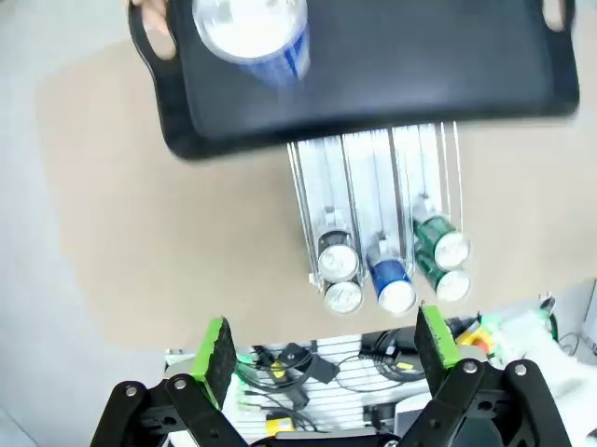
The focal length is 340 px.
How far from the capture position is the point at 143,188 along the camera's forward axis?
1.767ft

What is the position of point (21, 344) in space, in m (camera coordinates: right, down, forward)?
(-2.102, 0.889, 1.840)

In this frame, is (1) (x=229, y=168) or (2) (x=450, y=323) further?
(2) (x=450, y=323)

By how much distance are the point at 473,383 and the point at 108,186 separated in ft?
2.013

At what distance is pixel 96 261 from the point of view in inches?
23.26

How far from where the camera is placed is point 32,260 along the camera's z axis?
5.208ft

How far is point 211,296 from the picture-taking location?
0.595 metres

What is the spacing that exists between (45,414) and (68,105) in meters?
3.138

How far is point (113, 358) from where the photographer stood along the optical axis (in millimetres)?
1761

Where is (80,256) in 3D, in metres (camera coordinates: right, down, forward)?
(-0.443, 0.059, 0.591)

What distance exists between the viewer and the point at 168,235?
22.15 inches

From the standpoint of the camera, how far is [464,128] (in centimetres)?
47.9

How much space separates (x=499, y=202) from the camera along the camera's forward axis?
51.4cm

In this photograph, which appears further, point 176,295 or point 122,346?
point 122,346

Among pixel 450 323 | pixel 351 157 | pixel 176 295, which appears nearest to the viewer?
pixel 351 157

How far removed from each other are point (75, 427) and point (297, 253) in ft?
9.748

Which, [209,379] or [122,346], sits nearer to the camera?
[209,379]

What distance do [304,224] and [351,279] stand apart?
0.460 feet

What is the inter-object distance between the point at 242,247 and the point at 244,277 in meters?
0.056

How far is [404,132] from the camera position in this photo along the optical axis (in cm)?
48.4

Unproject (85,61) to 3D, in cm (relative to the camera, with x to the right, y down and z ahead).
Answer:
(-38.1, -29.8, 47.0)

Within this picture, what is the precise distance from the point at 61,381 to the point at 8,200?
1389 millimetres

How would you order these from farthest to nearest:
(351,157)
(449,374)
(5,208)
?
(5,208)
(351,157)
(449,374)
